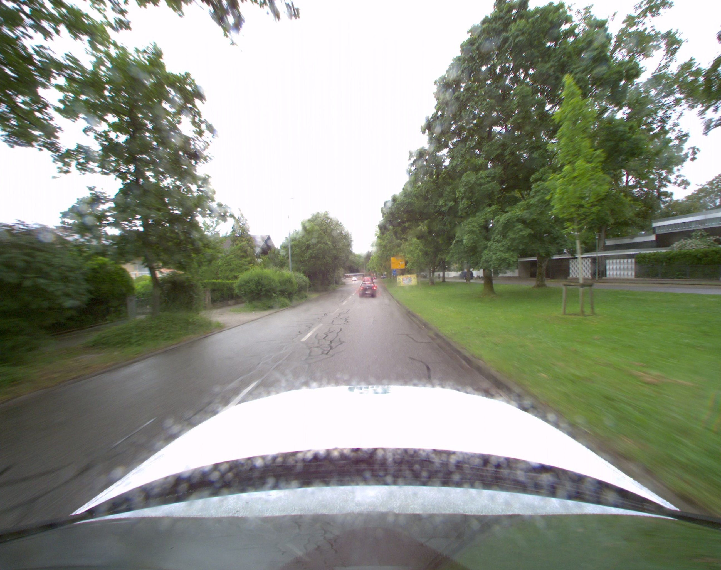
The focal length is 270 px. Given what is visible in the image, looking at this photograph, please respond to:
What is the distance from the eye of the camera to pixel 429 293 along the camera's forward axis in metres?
23.6

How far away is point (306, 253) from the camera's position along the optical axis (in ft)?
122

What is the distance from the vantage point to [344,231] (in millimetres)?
42504

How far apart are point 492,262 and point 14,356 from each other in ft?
49.1

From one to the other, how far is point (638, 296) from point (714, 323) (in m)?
7.10

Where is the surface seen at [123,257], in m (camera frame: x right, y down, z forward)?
(-6.67, -0.72, 7.44)

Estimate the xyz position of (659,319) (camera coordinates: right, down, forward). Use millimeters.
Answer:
(8016, 957, 7354)

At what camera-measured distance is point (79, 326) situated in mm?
9639

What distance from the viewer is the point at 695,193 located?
42506 millimetres

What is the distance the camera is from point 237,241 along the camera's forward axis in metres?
36.6

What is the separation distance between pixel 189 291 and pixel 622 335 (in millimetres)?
13246

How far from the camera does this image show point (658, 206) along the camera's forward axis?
31822 millimetres

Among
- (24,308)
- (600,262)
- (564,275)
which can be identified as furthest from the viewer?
(564,275)

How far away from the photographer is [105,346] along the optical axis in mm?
7399

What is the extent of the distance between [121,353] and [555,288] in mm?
24066

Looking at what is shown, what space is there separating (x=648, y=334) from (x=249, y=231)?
130 ft

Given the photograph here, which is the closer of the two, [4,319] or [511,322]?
[4,319]

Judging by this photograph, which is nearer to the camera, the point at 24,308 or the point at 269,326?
the point at 24,308

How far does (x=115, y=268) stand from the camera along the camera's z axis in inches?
352

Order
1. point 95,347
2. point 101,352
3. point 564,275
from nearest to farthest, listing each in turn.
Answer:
point 101,352
point 95,347
point 564,275

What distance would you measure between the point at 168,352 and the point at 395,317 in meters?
7.92

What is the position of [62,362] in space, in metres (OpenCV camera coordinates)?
(-6.30, 1.62, 5.60)

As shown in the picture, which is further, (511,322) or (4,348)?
(511,322)
